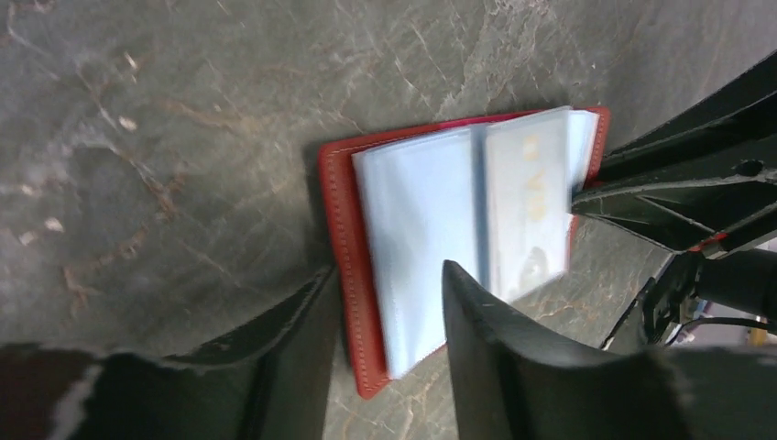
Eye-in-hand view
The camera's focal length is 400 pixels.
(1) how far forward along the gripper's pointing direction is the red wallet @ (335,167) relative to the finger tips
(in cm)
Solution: 2.2 centimetres
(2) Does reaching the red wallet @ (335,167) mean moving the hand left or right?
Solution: left
